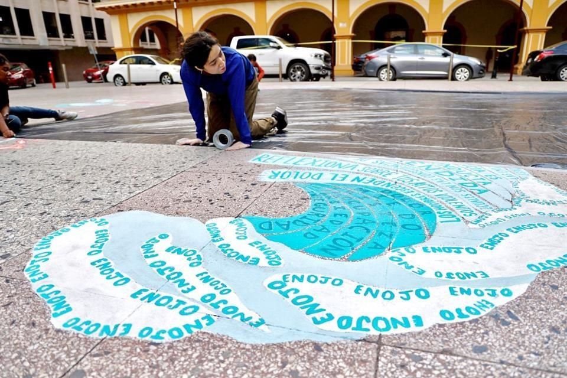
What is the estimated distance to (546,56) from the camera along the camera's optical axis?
11.8m

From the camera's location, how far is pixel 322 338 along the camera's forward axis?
1.39 m

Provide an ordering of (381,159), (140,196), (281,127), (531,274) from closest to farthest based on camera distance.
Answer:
(531,274), (140,196), (381,159), (281,127)

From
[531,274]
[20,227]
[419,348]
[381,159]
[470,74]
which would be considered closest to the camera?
[419,348]

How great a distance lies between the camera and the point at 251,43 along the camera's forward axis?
1520 cm

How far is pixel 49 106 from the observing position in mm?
9203

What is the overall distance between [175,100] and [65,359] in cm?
852

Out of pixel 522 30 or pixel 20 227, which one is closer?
pixel 20 227

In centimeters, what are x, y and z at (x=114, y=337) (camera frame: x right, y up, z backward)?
(-57, -50, -141)

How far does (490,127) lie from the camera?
16.1 feet

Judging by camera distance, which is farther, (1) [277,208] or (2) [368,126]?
(2) [368,126]

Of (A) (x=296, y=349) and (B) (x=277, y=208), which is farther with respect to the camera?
(B) (x=277, y=208)

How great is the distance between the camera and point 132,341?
1.39 m

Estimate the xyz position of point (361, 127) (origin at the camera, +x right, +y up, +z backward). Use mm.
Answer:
(947, 752, -5129)

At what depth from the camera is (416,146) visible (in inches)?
159

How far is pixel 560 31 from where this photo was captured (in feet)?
64.9

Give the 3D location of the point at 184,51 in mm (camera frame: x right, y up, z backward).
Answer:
(-780, 1087, -3316)

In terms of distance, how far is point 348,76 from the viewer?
61.0ft

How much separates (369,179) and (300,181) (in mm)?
487

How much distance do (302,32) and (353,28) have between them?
3450 millimetres

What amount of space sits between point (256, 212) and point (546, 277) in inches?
56.7

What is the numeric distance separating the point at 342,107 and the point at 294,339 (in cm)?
601

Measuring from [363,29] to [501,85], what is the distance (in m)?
12.7
